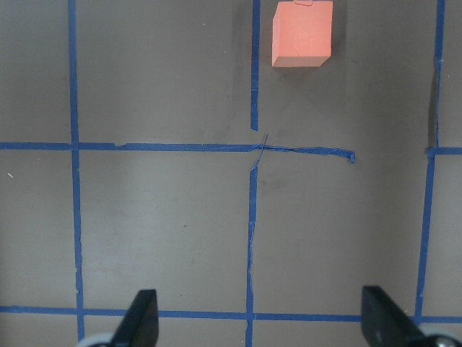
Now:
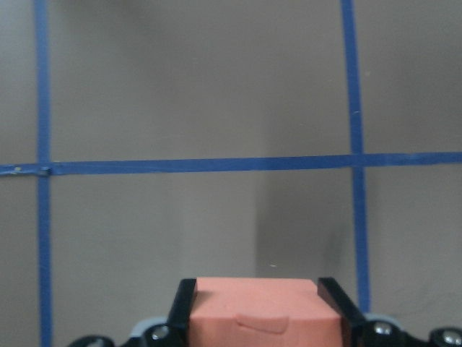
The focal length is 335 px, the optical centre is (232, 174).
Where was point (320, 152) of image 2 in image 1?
out of view
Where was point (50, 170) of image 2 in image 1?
out of view
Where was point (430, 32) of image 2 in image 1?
out of view
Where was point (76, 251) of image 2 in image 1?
[92, 13]
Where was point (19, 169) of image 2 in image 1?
out of view
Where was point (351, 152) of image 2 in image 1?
out of view
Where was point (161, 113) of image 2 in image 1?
out of view
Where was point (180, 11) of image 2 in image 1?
out of view
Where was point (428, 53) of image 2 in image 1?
out of view
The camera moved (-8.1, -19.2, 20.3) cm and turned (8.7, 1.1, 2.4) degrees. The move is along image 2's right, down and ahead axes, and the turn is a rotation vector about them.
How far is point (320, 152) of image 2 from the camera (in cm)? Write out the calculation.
Match in image 1: out of view, so can't triangulate
Depth ≈ 25.6 cm
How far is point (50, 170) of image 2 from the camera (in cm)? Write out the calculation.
Match in image 1: out of view, so can't triangulate
Depth ≈ 25.6 cm
